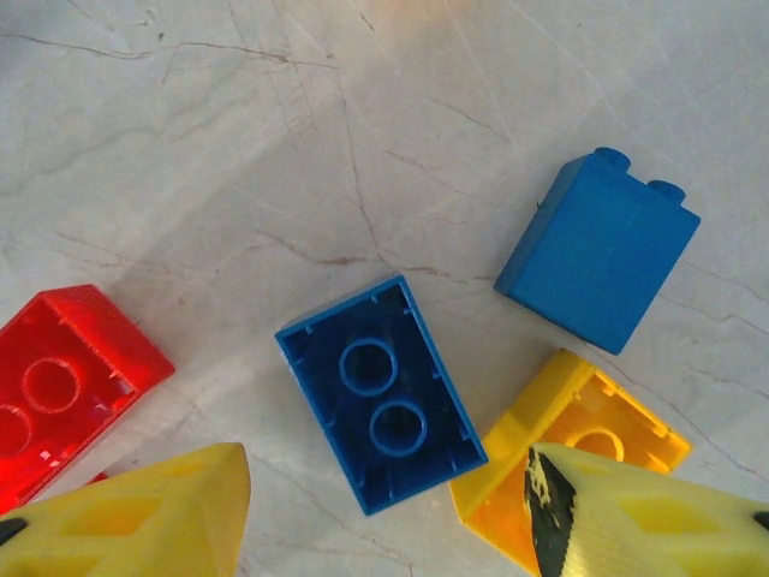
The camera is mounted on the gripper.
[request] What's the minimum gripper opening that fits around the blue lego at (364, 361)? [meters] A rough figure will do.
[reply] ~0.03 meters
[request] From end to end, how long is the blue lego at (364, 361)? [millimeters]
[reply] ~47 millimeters
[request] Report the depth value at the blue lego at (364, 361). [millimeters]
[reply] ~113 millimeters
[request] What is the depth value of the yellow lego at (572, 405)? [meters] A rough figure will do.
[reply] ~0.11 meters
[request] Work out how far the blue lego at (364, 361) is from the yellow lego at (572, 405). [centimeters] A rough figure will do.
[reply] ~5 centimeters
